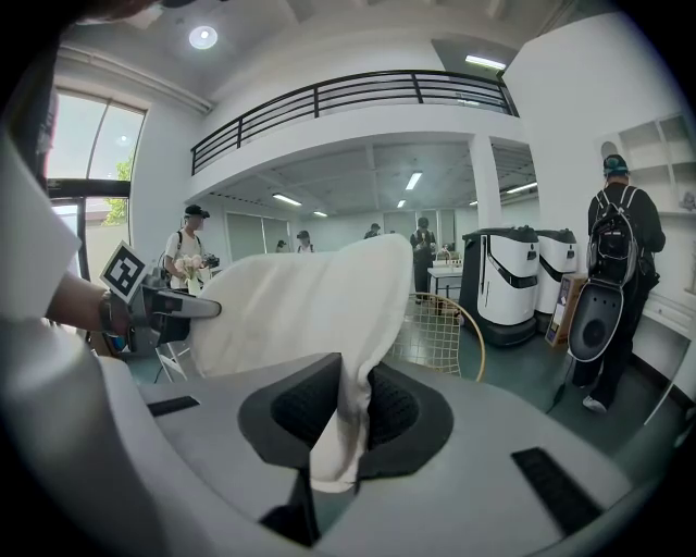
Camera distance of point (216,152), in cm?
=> 232.5
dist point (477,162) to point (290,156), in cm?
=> 258.8
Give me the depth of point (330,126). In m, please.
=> 1.745
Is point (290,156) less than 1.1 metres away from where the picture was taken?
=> No
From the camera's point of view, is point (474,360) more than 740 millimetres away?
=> Yes
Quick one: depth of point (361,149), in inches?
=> 94.3
